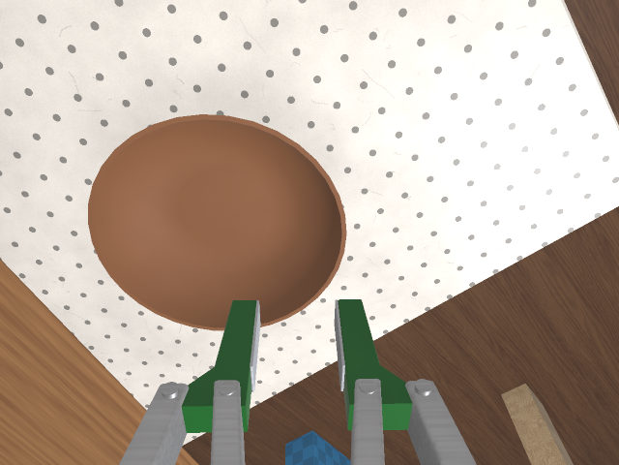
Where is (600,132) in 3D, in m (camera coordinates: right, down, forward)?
(0.191, -0.066, 0.322)

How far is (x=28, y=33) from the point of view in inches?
11.00

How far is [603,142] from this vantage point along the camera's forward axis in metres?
0.326

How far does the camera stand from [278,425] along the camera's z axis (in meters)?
1.865

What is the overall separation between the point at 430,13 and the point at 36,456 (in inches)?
20.97

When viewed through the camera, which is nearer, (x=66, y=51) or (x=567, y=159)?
(x=66, y=51)

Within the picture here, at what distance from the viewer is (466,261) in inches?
14.79

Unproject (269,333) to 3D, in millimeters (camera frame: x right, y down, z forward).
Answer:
(-34, 85, 411)

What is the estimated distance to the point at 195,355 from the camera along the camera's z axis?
0.422 metres

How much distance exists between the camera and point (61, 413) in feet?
1.497

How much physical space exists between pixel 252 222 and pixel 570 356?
1710 millimetres

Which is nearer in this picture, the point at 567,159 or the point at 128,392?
the point at 567,159

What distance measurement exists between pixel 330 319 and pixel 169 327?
13.2cm

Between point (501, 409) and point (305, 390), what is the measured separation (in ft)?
2.464

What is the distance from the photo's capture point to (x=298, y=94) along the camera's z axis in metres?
0.303

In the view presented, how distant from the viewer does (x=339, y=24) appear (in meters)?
0.282

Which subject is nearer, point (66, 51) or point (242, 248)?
point (66, 51)

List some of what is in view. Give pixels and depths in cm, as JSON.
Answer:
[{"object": "bowl", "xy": [216, 220], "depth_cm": 34.5}]
